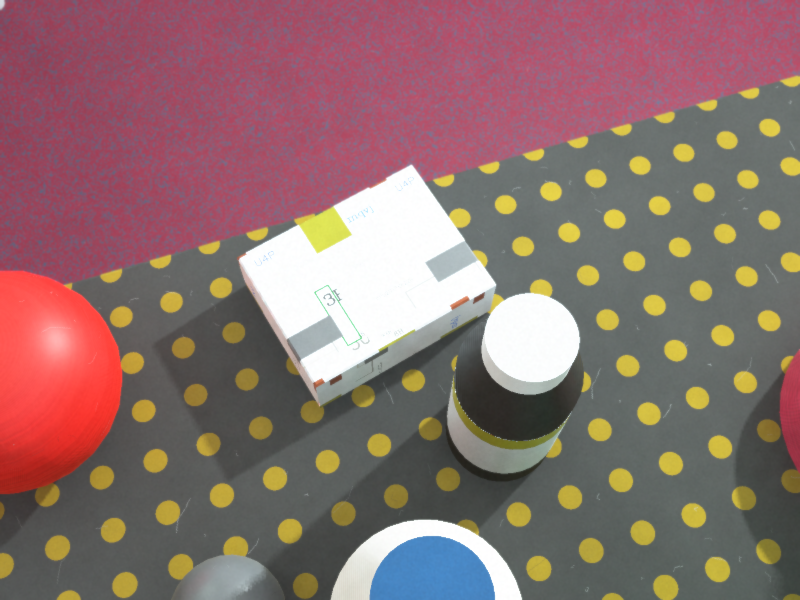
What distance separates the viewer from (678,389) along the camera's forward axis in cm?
42.2

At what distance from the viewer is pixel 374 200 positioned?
424mm

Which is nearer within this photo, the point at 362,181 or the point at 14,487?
the point at 14,487

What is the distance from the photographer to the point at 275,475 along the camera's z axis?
407mm

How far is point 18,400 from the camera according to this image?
1.129 feet

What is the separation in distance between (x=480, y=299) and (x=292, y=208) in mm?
847

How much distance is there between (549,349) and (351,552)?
0.134 meters

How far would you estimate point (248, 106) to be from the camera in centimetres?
129.4

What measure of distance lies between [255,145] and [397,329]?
0.914 m

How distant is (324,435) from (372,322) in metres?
0.052

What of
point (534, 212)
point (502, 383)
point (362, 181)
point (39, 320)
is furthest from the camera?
point (362, 181)

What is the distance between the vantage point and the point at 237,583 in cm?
35.1

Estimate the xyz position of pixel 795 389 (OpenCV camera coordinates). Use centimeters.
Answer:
(16.0, 3.6, 40.4)

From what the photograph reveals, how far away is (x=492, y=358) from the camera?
0.313 meters

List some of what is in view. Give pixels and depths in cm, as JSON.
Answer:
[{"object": "box", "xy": [367, 284], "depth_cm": 40.8}]

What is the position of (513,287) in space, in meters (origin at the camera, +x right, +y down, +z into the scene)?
(0.050, -0.006, 0.440)

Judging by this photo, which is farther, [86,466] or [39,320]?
[86,466]

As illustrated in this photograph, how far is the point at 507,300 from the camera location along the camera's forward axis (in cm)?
32.1
